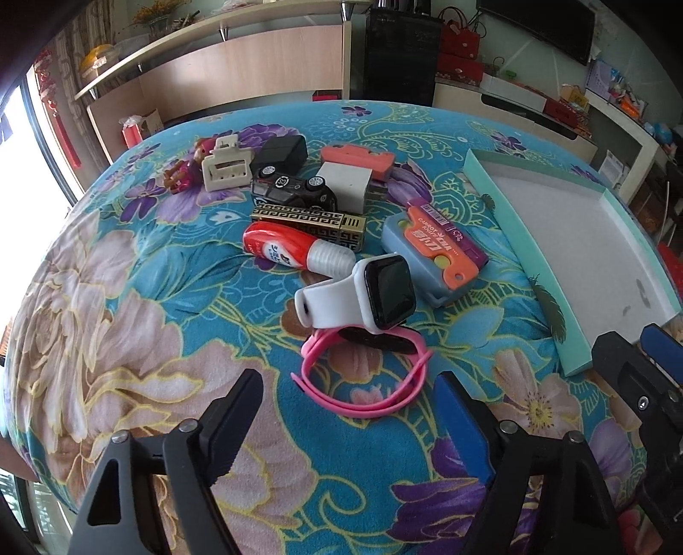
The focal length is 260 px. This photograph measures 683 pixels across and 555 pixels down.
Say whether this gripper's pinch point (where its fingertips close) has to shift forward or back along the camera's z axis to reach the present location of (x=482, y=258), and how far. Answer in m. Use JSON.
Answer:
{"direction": "forward", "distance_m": 0.032}

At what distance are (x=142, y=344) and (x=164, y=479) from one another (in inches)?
3.47

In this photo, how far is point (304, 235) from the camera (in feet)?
0.488

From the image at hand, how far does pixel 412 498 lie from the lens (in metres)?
0.096

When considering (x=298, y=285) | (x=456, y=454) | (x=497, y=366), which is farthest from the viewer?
(x=298, y=285)

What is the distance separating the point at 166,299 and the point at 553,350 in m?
0.270

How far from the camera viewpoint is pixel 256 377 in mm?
106

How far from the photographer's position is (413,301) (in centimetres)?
13.1

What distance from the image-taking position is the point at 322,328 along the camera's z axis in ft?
0.392

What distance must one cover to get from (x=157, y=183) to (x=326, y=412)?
1.025 ft

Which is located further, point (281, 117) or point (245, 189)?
point (281, 117)

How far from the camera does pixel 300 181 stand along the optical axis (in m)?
0.173

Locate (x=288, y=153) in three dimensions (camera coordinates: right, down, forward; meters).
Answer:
(-0.052, -0.133, 0.206)

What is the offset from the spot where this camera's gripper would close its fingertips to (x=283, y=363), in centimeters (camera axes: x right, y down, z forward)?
(-3.3, -0.2, 0.3)

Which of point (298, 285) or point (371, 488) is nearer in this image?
point (371, 488)

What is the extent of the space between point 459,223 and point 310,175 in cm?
14.3

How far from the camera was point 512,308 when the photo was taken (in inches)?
5.99

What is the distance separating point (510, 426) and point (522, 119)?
5.402 ft

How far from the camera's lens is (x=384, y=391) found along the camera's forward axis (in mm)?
127

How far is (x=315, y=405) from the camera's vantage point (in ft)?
0.403

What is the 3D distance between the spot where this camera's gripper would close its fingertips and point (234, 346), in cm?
6.4

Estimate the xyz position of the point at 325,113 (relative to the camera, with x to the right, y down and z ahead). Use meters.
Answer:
(-0.031, -0.273, 0.310)

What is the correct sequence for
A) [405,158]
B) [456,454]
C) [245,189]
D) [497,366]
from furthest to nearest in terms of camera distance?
1. [405,158]
2. [245,189]
3. [497,366]
4. [456,454]

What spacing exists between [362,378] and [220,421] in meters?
0.077

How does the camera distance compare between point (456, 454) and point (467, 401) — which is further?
point (456, 454)

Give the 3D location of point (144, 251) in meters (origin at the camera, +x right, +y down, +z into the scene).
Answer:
(-0.177, -0.044, 0.177)

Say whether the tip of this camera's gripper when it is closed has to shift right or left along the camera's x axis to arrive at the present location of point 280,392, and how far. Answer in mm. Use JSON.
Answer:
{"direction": "left", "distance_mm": 33}
